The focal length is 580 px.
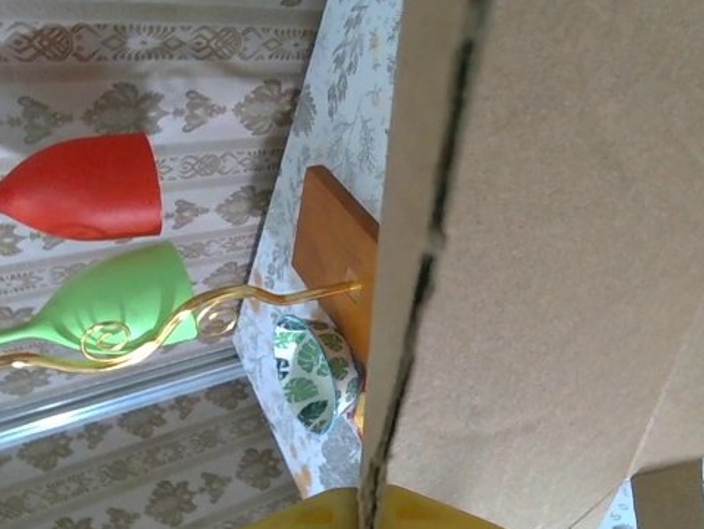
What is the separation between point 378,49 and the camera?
0.448 m

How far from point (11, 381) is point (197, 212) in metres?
0.355

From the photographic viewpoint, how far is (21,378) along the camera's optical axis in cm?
74.6

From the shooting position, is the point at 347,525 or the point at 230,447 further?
the point at 230,447

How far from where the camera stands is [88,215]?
42.0 centimetres

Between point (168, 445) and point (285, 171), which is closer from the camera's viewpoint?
point (285, 171)

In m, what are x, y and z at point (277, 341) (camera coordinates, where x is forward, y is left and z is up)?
(0.597, 0.078, -0.081)

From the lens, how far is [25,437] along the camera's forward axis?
793 millimetres

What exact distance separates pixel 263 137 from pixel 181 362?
445 mm

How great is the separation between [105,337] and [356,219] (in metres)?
0.219

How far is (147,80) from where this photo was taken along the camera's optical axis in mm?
496

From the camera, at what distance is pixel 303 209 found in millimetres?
566

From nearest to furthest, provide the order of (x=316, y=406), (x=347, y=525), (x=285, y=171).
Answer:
(x=347, y=525) < (x=316, y=406) < (x=285, y=171)

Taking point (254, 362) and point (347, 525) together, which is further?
point (254, 362)

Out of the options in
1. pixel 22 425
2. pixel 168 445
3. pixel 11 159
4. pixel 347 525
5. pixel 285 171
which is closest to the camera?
pixel 347 525

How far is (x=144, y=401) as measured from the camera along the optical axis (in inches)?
34.32

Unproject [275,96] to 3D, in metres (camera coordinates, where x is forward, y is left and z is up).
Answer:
(0.576, 0.075, 0.165)

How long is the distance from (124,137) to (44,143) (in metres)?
0.109

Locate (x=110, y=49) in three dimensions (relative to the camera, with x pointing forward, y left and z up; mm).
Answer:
(460, 190, 169)

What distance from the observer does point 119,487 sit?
79.5 cm

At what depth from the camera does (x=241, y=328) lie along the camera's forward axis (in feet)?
2.798

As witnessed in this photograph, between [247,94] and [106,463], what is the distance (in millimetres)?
574

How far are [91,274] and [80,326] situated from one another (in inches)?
1.62
